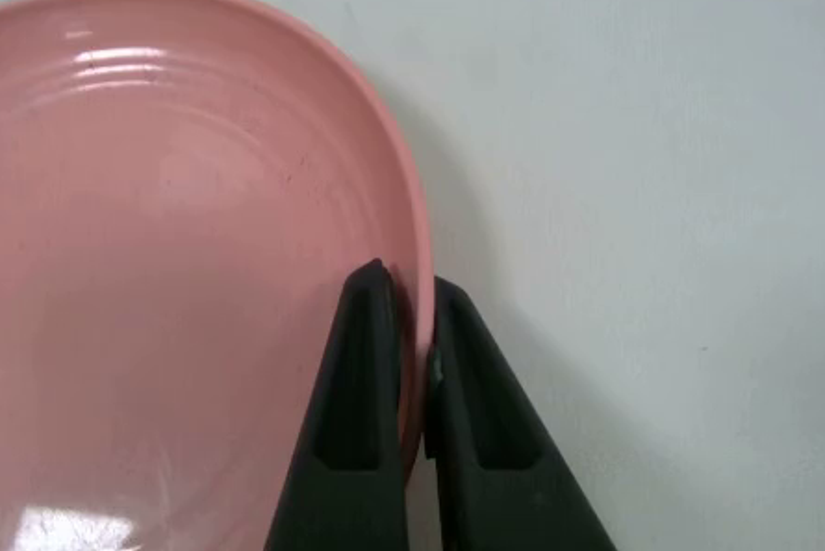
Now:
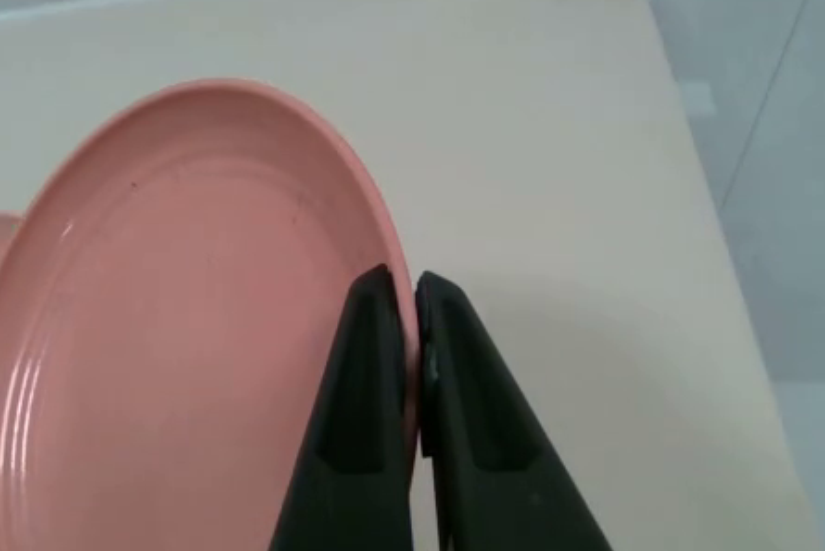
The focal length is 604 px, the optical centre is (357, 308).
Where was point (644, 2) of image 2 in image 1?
out of view
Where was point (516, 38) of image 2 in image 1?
out of view
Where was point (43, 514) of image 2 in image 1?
out of view
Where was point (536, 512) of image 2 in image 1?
on the gripper
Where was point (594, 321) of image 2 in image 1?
[707, 107]
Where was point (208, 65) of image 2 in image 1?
out of view
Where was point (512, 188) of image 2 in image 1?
out of view
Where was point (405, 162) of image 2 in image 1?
out of view
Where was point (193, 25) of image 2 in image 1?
out of view
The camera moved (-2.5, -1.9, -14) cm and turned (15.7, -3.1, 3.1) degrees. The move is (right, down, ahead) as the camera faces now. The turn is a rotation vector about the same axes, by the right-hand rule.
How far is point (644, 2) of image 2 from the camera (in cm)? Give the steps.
Match in image 1: out of view, so can't triangulate
Depth by eye ≈ 40.8 cm
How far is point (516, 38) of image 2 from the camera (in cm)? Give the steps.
Match in image 1: out of view, so can't triangulate
Depth by eye ≈ 41.7 cm
